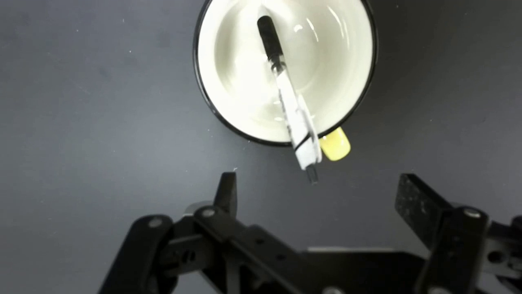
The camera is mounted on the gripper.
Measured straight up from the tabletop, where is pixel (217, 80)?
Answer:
~79 millimetres
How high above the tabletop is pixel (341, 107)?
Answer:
~84 millimetres
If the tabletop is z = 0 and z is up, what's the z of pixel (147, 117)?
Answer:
~0 millimetres
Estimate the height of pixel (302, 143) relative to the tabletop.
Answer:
~100 millimetres
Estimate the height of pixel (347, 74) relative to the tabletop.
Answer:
~75 millimetres
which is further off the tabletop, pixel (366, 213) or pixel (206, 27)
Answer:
pixel (206, 27)
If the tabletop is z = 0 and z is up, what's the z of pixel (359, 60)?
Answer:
~82 millimetres
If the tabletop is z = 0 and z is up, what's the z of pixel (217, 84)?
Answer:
~81 millimetres
